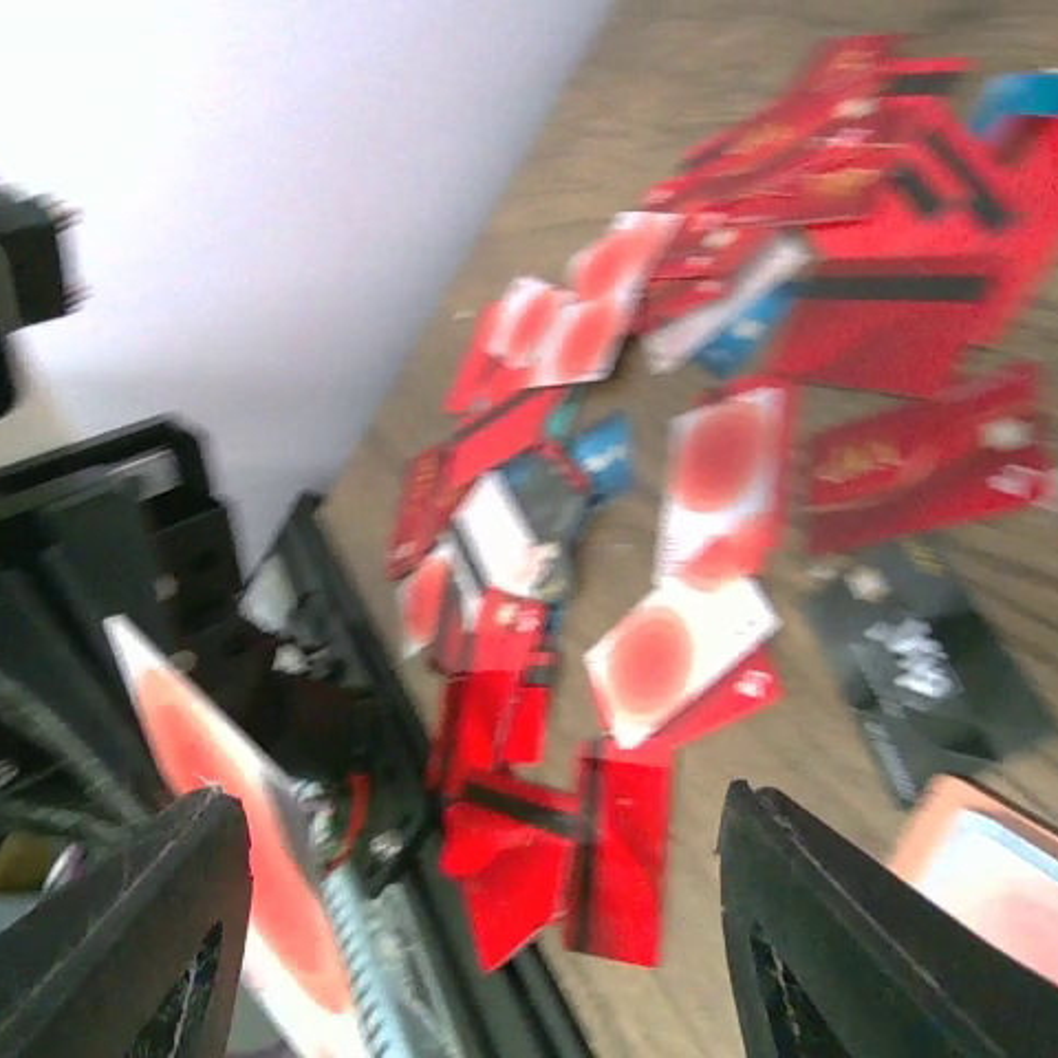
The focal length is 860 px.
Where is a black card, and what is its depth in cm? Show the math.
Position in the image: (942, 699)
Endpoints: (868, 550), (979, 771)
Apparent size = √((979 - 868)² + (771 - 550)²) = 247 px
True size ≈ 8.3 cm
Depth = focal length × true size / apparent size = 860 × 8.3 / 247 = 28.9 cm
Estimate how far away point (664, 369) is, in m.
0.43
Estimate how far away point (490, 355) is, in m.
0.58
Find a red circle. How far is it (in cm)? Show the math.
Position in the image: (653, 651)
Endpoints: (650, 607), (650, 715)
Apparent size = 715 - 607 = 108 px
True size ≈ 4.8 cm
Depth = focal length × true size / apparent size = 860 × 4.8 / 108 = 38.2 cm
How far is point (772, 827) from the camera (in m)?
0.08
